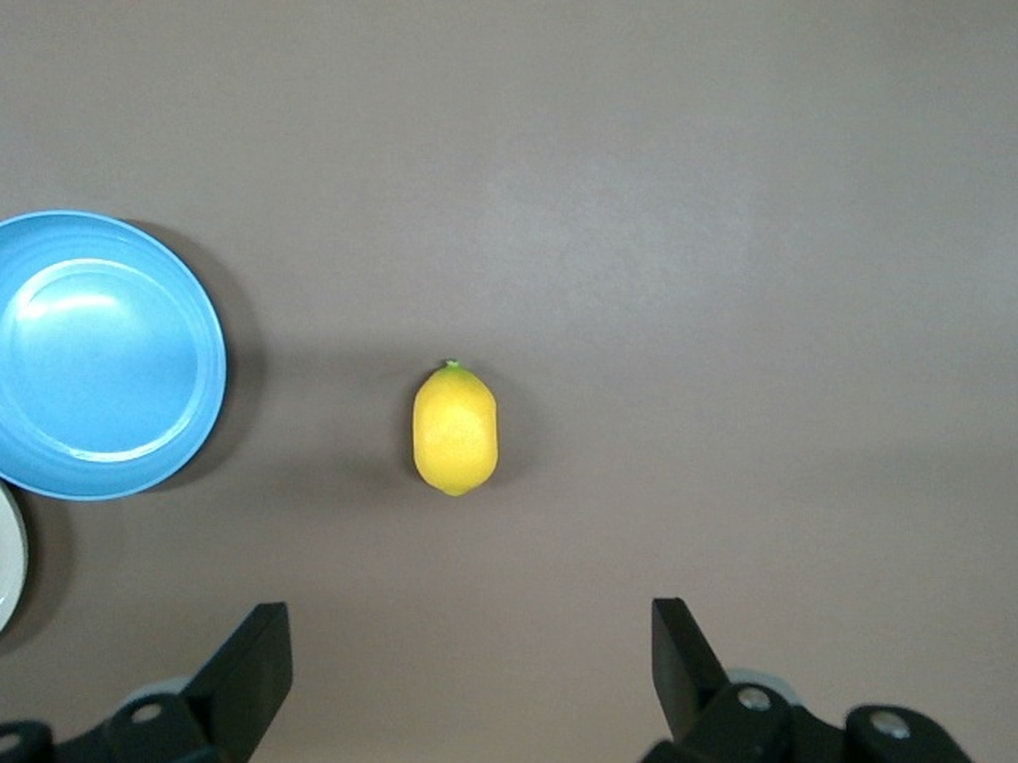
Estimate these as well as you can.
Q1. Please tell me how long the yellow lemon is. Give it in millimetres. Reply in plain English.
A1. It's 94 millimeters long.

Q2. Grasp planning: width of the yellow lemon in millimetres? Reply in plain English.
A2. About 59 millimeters.

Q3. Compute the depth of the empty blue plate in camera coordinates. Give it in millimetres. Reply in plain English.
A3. Somewhere near 431 millimeters.

